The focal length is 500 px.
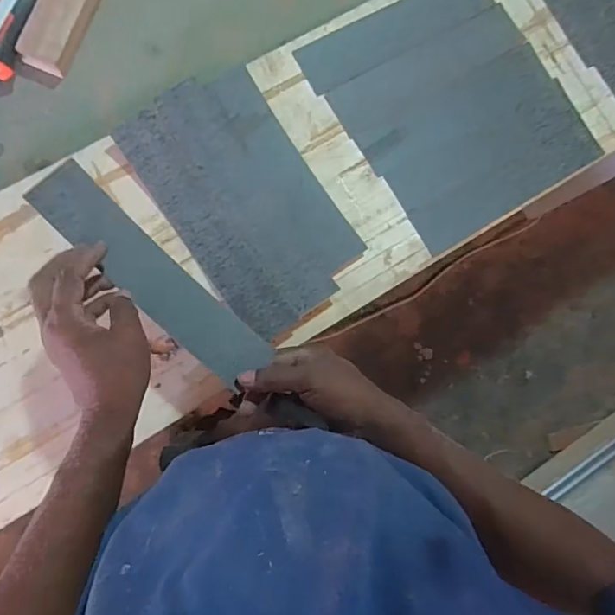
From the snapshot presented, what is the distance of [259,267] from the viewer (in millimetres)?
558

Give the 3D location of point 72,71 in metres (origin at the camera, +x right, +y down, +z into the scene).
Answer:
(-0.269, -0.268, 0.573)

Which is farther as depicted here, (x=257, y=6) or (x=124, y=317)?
(x=257, y=6)

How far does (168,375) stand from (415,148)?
1.291 feet

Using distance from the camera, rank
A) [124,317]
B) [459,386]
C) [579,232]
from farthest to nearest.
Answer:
[579,232], [459,386], [124,317]

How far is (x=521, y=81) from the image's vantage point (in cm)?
64.2

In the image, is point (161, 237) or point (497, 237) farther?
point (497, 237)

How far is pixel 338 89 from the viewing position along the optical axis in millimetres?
611

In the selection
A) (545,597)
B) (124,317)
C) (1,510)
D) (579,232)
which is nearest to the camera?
(545,597)

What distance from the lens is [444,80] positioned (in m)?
0.622

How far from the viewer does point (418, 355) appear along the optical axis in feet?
4.732

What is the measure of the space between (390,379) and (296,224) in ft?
3.109

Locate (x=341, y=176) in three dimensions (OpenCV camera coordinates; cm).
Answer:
(3.9, -15.2, 59.6)

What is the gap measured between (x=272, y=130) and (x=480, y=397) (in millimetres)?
1124

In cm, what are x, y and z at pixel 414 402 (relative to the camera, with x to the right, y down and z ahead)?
(30.8, 27.8, 144.3)

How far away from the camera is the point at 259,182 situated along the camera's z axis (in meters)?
0.579

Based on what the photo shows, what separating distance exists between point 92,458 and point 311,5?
23.09 inches

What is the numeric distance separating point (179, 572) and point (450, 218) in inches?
19.16

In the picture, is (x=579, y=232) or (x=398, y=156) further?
(x=579, y=232)

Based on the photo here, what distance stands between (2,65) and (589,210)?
5.587 ft

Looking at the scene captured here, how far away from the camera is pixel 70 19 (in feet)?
1.843

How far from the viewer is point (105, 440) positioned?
0.371 metres

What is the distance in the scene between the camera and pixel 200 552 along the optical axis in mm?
287
